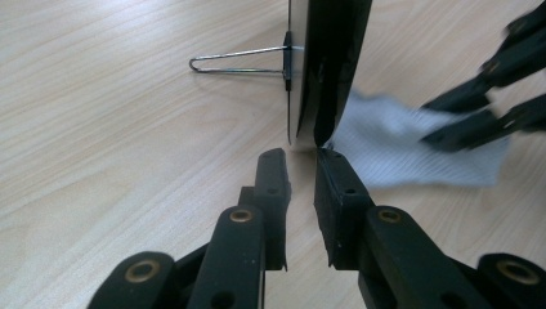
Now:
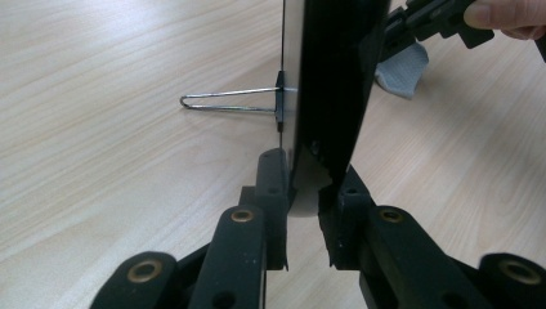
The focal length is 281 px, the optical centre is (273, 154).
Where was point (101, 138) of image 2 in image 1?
[114, 96]
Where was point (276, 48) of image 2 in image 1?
[283, 13]
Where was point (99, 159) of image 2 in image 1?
[113, 115]
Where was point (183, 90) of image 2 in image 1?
[192, 52]
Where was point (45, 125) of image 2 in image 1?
[61, 83]
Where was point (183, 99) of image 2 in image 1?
[192, 62]
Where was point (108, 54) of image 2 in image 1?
[119, 17]
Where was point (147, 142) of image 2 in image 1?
[158, 100]
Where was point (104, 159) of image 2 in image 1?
[118, 115]
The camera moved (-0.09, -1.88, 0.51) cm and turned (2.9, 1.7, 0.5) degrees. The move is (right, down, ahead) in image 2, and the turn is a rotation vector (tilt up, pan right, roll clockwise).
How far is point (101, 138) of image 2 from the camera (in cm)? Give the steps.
In image 1: (114, 96)
Lens distortion: small
With the camera's turn undone = (114, 96) rotated by (-2.9, -1.7, -0.5) degrees = (104, 111)
Shift in y = 111 − 138 = -27 px
Pixels from centre = 111 − 154 = -43 px
Depth = (focal length × move down − pixels from centre × move ahead) / shift = (281 × (-1.88) − (-43) × 0.51) / (-27) = (-528.28 − (-21.93)) / (-27) = -506.35 / (-27) = 18.8 cm
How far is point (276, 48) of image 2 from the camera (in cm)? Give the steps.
In image 1: (283, 13)
Lens distortion: small
With the camera's turn undone = (283, 13) rotated by (-2.9, -1.7, -0.5) degrees = (273, 30)
Shift in y = 30 − 48 = -18 px
Pixels from centre = 30 − 154 = -124 px
Depth = (focal length × move down − pixels from centre × move ahead) / shift = (281 × (-1.88) − (-124) × 0.51) / (-18) = (-528.28 − (-63.24)) / (-18) = -465.04 / (-18) = 25.8 cm
